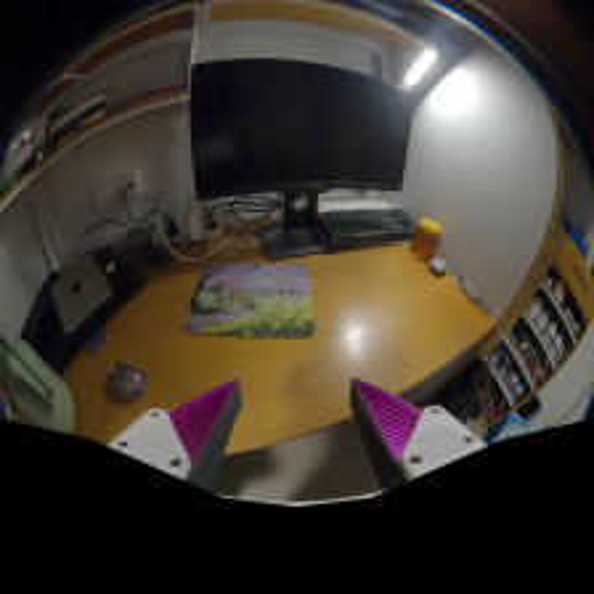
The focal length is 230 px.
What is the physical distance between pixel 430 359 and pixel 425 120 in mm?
707

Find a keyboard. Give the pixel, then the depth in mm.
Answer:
(364, 232), 638 mm

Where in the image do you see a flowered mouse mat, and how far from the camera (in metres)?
[255, 298], 0.494 metres

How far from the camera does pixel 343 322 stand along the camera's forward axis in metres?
0.47

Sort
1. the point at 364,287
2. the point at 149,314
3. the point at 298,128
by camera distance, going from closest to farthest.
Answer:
the point at 298,128, the point at 149,314, the point at 364,287

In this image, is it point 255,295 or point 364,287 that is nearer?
point 255,295

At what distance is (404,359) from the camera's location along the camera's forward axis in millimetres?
408

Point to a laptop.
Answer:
(83, 287)

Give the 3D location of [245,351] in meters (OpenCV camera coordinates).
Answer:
(-0.094, 0.100, 0.405)

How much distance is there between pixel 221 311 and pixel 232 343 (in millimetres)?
81

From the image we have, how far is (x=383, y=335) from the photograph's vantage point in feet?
1.47

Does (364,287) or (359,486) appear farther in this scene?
(359,486)

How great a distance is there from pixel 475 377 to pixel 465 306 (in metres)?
0.69

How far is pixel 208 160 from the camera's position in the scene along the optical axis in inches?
15.27

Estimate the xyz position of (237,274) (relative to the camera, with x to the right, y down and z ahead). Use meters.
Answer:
(-0.145, -0.052, 0.546)

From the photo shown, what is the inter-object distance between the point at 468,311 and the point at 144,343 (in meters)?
0.80

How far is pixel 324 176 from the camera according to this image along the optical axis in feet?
1.61

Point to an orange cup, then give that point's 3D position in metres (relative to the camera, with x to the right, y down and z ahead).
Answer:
(428, 239), at (0.395, -0.170, 0.607)

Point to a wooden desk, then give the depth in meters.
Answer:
(372,319), 0.477 meters

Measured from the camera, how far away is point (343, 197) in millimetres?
826

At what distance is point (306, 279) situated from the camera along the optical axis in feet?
1.79

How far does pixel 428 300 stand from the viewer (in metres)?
0.53

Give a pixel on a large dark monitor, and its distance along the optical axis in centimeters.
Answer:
(298, 123), 38.5 centimeters
